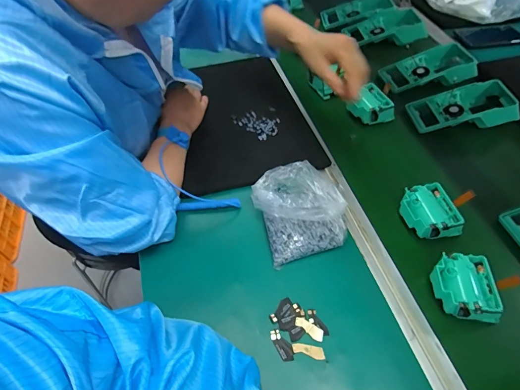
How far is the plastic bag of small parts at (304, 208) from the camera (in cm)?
47.7
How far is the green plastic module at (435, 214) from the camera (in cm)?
49.0
